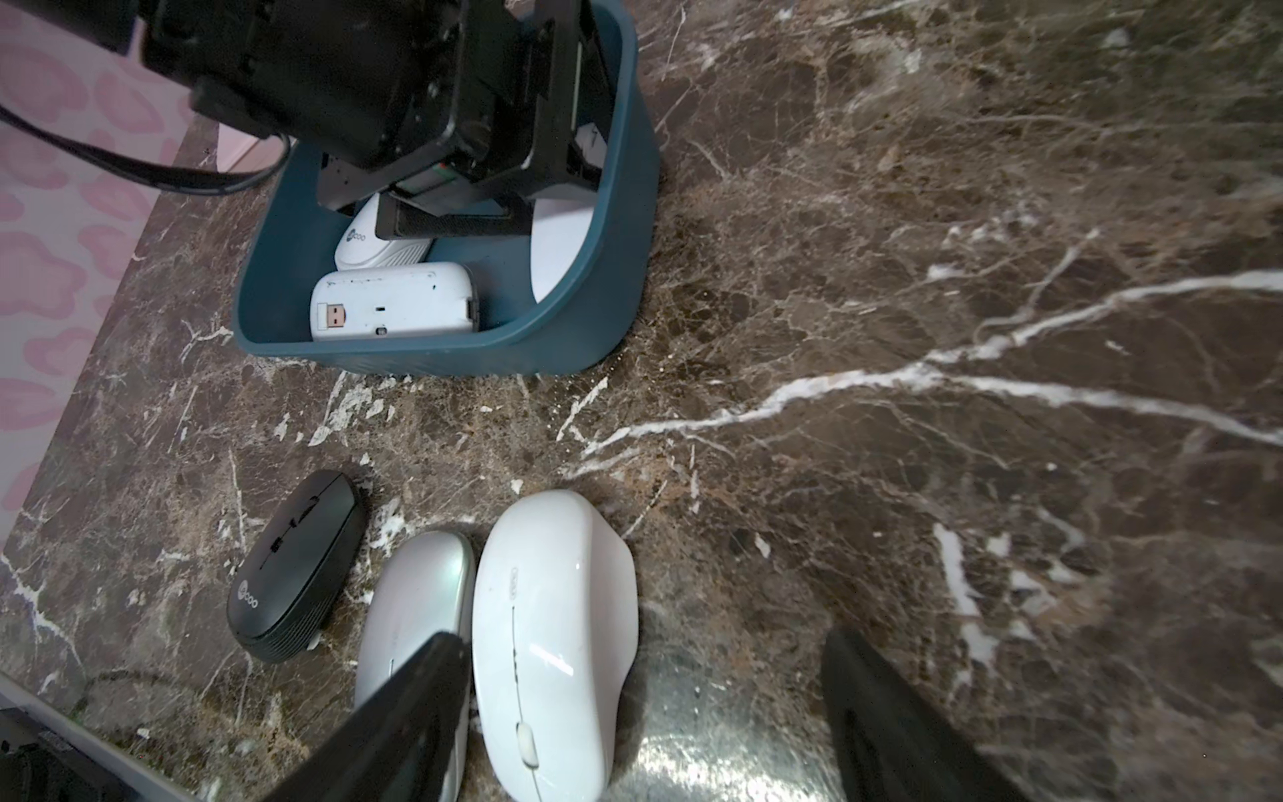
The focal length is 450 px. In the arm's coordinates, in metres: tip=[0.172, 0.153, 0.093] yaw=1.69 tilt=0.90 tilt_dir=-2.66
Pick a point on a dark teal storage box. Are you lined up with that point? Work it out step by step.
Dark teal storage box: at (558, 335)
Where the gripper would land if it went straight down: (733, 628)
Offset right in the picture: about -0.051 m
Offset up in the picture: about 0.100 m
Picture right, in the arm's axes = (cos(yaw), sin(yaw)) = (cos(1.69), sin(1.69)) = (-0.119, 0.993)
Picture up, in the arm's axes = (-sin(yaw), cos(yaw)) = (-0.993, -0.119)
Move = offset right * picture right + offset up * picture up = -0.051 * (-0.119, 0.993) + 0.100 * (-0.993, -0.119) = (-0.093, -0.063) m
New position = tip + move = (0.172, 0.153) + (-0.093, -0.063) = (0.079, 0.090) m
Length of the move = sqrt((-0.093)^2 + (-0.063)^2) = 0.112 m
Lined up (within 0.02 m)? 0.112 >= 0.02, so no
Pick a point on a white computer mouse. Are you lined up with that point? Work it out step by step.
White computer mouse: at (554, 608)
Where the gripper would land if it went straight down: (733, 628)
Offset right in the picture: about -0.059 m
Offset up in the picture: about 0.006 m
Picture right, in the arm's axes = (cos(yaw), sin(yaw)) = (cos(1.69), sin(1.69)) = (-0.119, 0.993)
Picture up, in the arm's axes = (-sin(yaw), cos(yaw)) = (-0.993, -0.119)
Move = offset right * picture right + offset up * picture up = -0.059 * (-0.119, 0.993) + 0.006 * (-0.993, -0.119) = (0.001, -0.059) m
New position = tip + move = (0.172, 0.153) + (0.001, -0.059) = (0.173, 0.094) m
Length of the move = sqrt(0.001^2 + (-0.059)^2) = 0.059 m
Lined up (within 0.02 m)? 0.059 >= 0.02, so no
